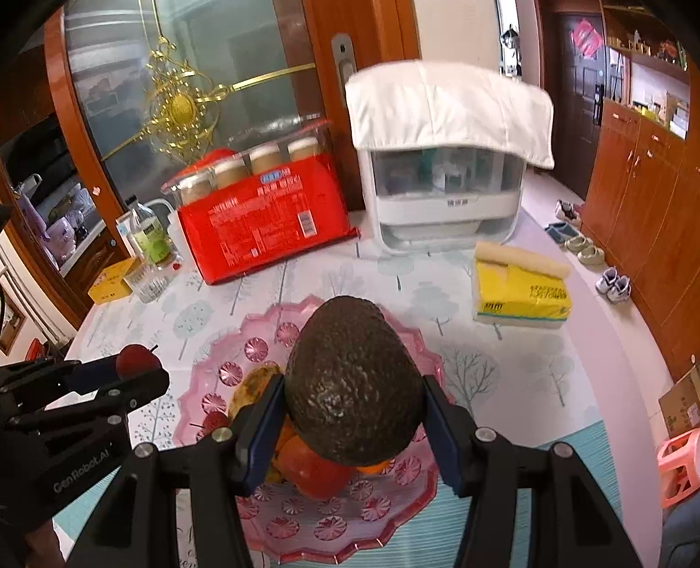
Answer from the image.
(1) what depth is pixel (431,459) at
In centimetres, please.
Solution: About 18.4 centimetres
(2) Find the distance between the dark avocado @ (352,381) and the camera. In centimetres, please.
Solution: About 9.5 centimetres
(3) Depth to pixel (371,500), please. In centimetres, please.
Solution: About 18.3 centimetres
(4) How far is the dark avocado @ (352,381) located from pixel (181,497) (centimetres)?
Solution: About 32.2 centimetres
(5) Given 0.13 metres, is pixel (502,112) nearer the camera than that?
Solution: No
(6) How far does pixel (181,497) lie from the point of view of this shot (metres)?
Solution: About 0.215 metres
